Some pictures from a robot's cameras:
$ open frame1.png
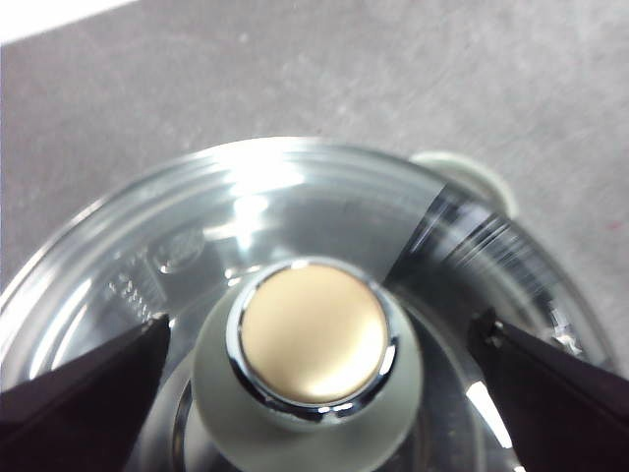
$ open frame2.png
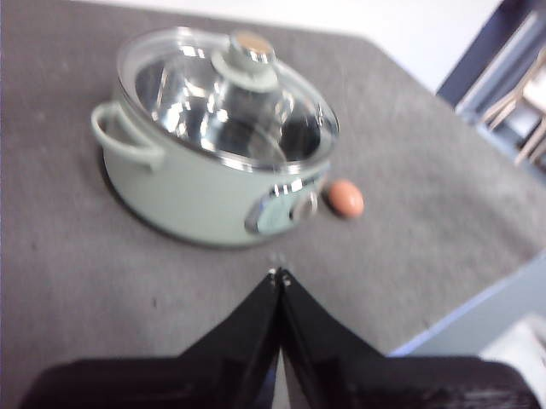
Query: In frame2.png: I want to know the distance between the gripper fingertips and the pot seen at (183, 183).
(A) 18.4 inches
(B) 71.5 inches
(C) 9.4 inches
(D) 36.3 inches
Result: (C)
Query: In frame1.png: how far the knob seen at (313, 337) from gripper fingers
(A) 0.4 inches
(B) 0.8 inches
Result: (A)
